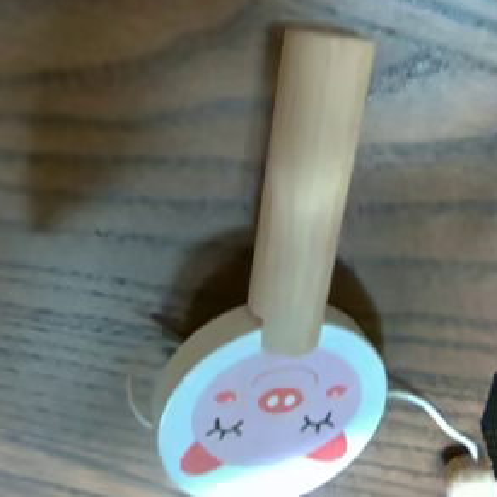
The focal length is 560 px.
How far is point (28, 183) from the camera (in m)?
0.119
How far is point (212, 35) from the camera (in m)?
0.104
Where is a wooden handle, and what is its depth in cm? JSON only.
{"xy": [325, 70], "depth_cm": 9.4}
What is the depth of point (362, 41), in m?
0.094
